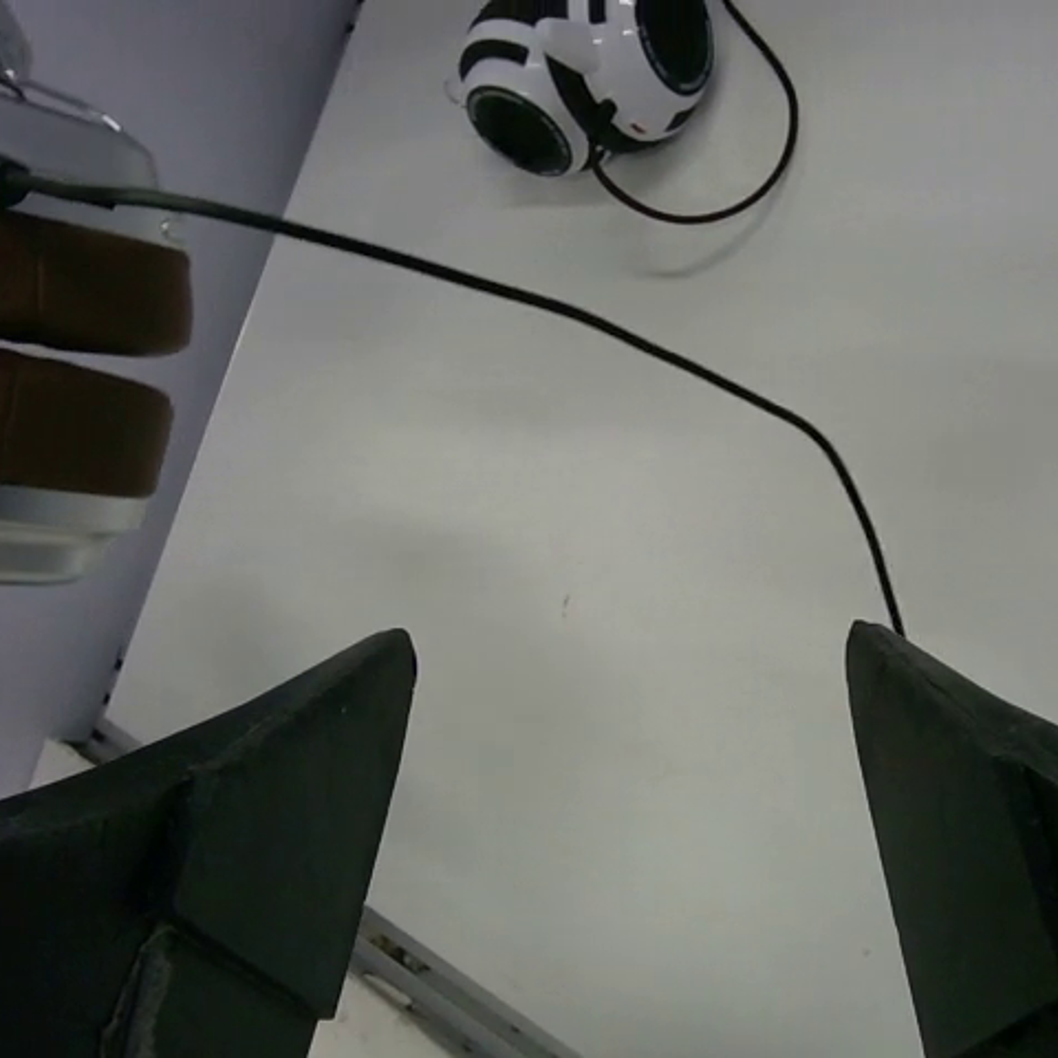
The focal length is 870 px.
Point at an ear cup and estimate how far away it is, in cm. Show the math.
Location: (54, 285)
Endpoints: (58, 346), (75, 228)
Size in the image = sqrt((75 - 58)**2 + (346 - 228)**2) = 119 px
Physical size ~ 2.3 cm
Distance from the camera = focal length * physical size / size in the image = 870 * 2.3 / 119 = 16.8 cm
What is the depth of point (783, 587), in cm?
38.4
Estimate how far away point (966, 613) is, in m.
0.337
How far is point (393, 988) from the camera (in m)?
0.446
